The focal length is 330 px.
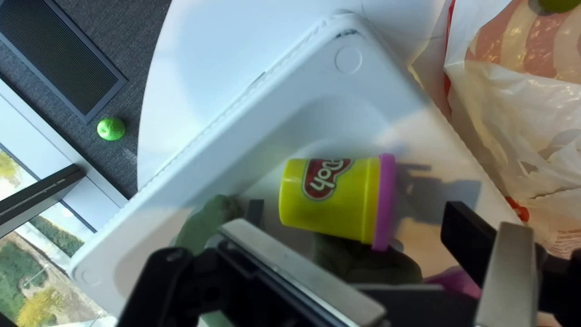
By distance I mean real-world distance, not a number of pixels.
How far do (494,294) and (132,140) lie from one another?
4.432 feet

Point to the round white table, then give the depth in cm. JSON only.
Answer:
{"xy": [195, 76], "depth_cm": 34.9}

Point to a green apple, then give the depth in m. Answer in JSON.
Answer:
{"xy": [111, 129], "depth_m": 1.156}

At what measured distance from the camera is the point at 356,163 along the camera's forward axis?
6.64 inches

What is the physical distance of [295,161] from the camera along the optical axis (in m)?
0.18

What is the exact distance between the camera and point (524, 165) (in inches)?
9.84

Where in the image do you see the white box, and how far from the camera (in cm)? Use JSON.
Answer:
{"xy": [317, 81], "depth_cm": 17.4}

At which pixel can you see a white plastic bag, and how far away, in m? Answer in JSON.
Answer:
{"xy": [521, 126], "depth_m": 0.245}

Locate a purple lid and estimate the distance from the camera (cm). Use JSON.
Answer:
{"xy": [386, 202], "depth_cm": 15.5}

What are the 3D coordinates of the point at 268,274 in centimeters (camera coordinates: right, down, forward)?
(-0.6, 3.0, 9.0)

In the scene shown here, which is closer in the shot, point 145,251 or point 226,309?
point 226,309

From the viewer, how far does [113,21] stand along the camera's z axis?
44.08 inches

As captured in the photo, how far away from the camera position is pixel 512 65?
0.31m

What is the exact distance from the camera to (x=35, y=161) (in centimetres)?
128.4

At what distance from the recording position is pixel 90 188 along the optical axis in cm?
130.6

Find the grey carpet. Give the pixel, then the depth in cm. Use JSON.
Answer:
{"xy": [131, 27], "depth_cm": 112.2}

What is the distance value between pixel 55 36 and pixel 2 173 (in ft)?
1.98

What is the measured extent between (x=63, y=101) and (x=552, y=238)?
1453 millimetres

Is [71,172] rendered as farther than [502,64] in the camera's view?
Yes

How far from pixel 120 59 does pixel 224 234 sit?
1262 millimetres

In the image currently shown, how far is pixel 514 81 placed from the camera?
0.24 metres

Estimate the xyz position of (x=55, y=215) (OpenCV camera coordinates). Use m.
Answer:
(-0.984, 0.206, 1.389)

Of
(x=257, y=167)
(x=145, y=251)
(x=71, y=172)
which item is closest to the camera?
(x=257, y=167)
